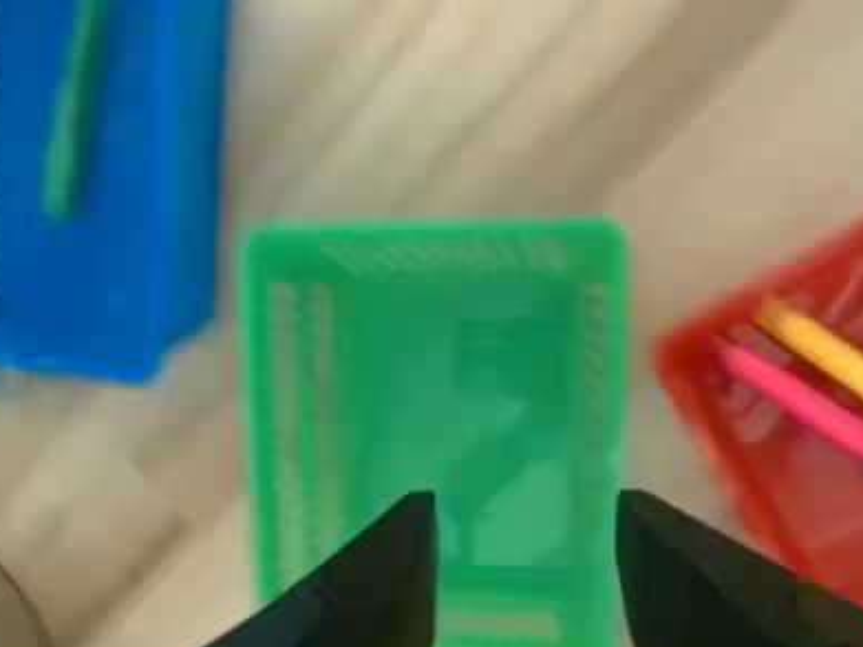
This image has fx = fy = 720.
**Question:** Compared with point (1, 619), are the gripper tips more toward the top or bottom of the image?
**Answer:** top

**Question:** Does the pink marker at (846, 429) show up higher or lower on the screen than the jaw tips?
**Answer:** higher

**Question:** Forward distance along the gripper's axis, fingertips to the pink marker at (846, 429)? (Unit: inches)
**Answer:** around 4.6in

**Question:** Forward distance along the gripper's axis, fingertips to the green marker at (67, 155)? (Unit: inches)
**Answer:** around 7.2in

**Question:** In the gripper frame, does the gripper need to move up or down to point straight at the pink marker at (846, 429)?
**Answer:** down

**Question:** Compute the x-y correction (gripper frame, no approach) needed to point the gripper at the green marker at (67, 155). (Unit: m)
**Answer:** left: 0.160m and up: 0.052m

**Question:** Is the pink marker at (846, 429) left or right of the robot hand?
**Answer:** right

